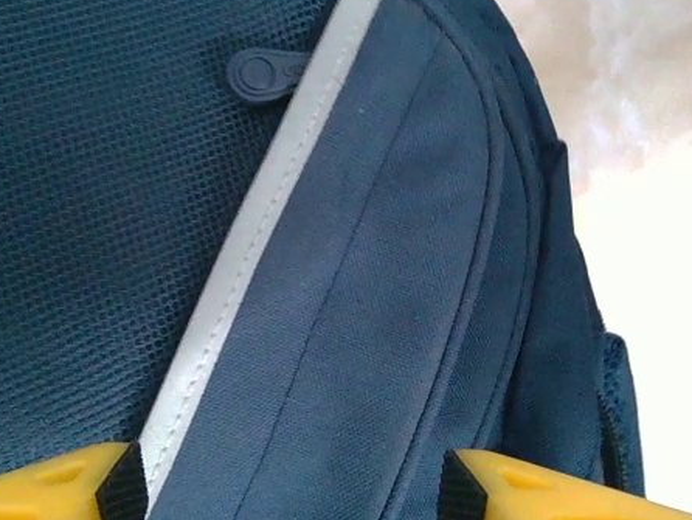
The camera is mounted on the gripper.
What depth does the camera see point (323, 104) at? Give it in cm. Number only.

14.4

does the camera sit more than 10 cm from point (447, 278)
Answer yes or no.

Yes

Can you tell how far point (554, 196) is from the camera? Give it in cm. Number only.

18.9

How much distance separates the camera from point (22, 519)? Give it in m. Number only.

0.068

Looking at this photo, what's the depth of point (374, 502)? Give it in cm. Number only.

14.8

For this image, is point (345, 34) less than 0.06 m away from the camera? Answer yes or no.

No

